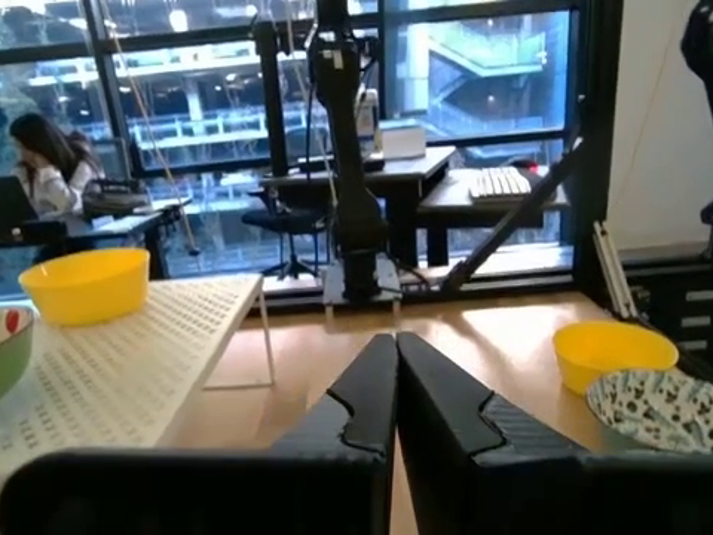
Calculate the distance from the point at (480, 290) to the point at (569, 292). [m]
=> 0.15
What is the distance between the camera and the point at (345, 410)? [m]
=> 0.07
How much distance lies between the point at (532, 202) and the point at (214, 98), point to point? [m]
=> 2.81
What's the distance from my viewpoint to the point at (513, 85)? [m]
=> 3.23
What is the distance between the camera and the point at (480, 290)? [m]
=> 0.80
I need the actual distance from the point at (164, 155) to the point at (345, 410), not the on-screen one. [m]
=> 3.44
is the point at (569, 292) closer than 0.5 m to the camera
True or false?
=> False
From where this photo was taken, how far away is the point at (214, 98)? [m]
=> 3.10
